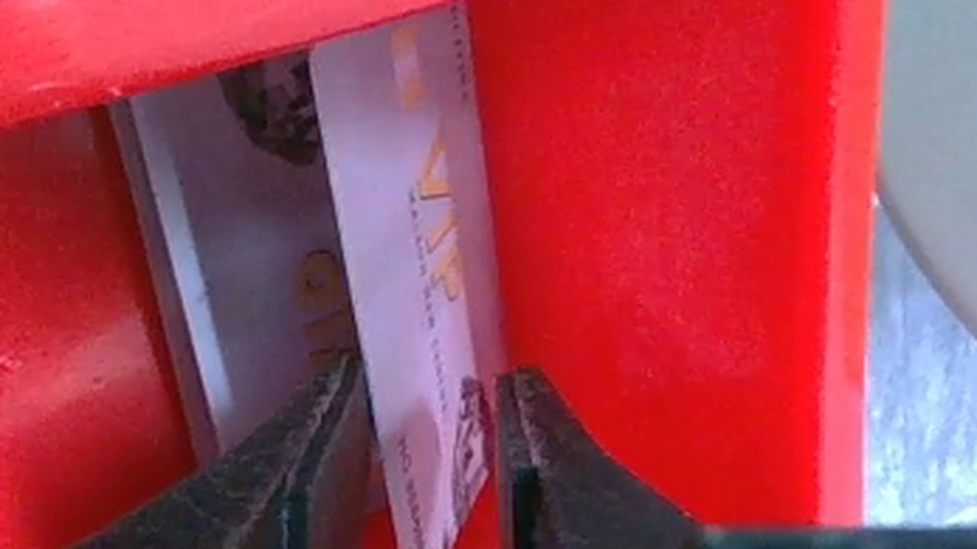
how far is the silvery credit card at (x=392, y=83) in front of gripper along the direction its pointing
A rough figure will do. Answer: I'd say 3cm.
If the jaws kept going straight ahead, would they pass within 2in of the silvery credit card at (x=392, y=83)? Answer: Yep
